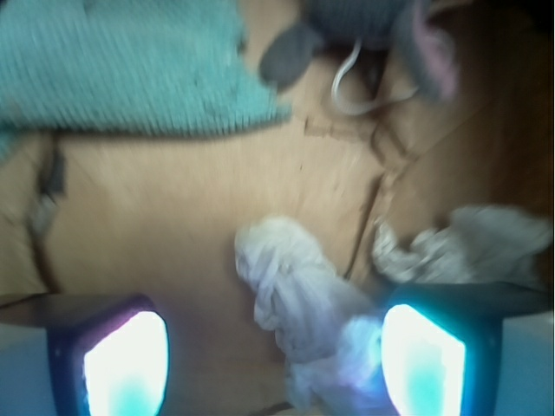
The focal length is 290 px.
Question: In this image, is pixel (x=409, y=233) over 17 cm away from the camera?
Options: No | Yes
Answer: No

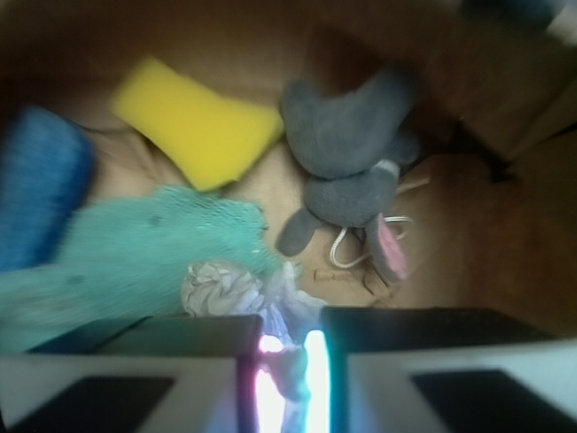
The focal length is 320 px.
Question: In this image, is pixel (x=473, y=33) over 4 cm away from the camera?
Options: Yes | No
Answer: Yes

